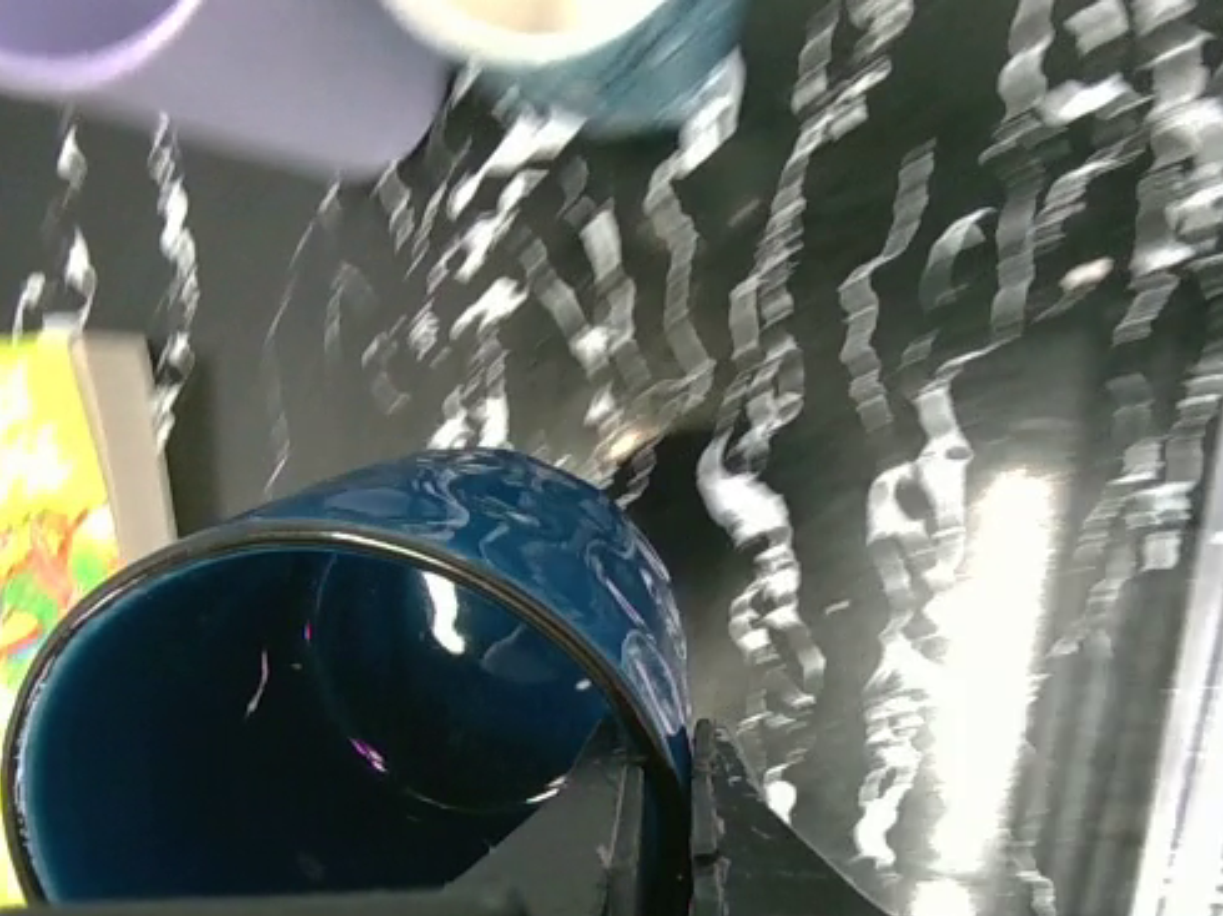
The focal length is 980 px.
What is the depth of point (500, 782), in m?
0.193
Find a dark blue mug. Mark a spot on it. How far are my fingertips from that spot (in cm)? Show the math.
Where the fingertips would meet: pixel (677, 734), depth ≈ 14.9 cm
Dark blue mug: pixel (333, 692), depth ≈ 18.3 cm
Forward = object depth − fingertip depth = 18.3 − 14.9 = 3.4 cm
Right of the fingertips ≈ -6.5 cm
Down from the fingertips ≈ -0.3 cm
Total distance = √(forward² + right² + down²) = √(3.4² + (-6.5)² + (-0.3)²) = 7.3 cm
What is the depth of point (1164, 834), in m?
0.311
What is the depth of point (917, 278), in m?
0.290
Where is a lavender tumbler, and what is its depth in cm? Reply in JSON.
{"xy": [313, 86], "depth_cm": 23.3}
